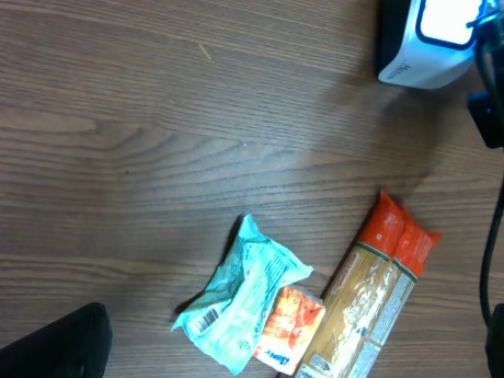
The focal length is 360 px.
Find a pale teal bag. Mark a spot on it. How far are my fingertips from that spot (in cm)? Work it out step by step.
Where the fingertips would meet: pixel (289, 324), depth ≈ 9.5 cm
Pale teal bag: pixel (221, 321), depth ≈ 32.4 cm
Forward = object depth − fingertip depth = 32.4 − 9.5 = 22.9 cm
Right of the fingertips ≈ -6.4 cm
Down from the fingertips ≈ 7.9 cm
Distance = √(forward² + right² + down²) = √(22.9² + (-6.4)² + 7.9²) = 25.1 cm
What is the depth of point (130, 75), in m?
0.33
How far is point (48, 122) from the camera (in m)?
0.30
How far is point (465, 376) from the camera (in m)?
0.45
